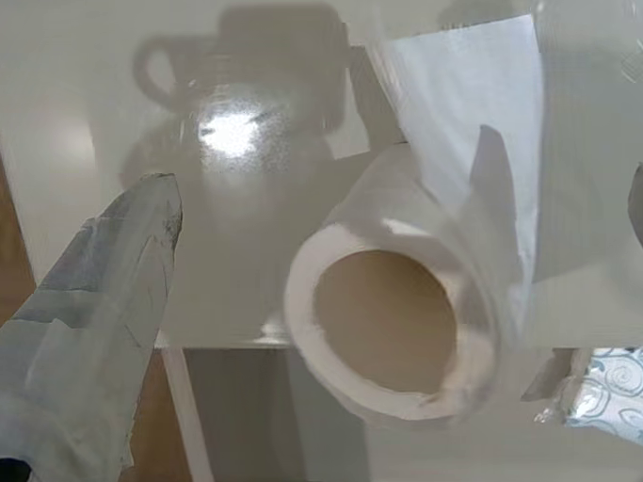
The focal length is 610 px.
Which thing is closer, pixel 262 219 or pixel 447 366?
pixel 447 366

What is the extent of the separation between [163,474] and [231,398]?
83.3 centimetres

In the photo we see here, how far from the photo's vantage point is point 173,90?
0.950ft

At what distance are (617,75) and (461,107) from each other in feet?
0.215

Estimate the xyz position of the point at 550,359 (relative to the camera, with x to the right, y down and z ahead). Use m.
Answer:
(0.185, 0.095, 0.485)

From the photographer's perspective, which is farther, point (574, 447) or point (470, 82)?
point (574, 447)

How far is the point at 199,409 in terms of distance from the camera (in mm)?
409

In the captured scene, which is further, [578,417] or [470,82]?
[578,417]

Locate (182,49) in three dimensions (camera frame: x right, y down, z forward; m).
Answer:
(-0.064, -0.089, 0.282)

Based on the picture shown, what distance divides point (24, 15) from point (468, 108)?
0.219m

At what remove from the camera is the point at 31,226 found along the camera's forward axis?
33.4cm

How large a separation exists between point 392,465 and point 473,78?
42.6 centimetres

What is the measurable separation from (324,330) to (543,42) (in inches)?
6.04

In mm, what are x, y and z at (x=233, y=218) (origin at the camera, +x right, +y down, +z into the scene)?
(-42, -11, 302)

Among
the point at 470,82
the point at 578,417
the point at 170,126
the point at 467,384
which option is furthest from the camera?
the point at 578,417

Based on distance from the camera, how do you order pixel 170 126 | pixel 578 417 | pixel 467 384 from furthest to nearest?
pixel 578 417 → pixel 170 126 → pixel 467 384

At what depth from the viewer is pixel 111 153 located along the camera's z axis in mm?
309

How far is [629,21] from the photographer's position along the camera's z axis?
0.228 m

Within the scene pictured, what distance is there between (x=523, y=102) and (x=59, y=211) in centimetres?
23.9

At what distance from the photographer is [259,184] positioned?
29.3 centimetres

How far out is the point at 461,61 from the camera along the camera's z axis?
0.229 meters

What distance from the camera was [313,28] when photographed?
26.3 cm

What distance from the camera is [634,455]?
1.628 feet
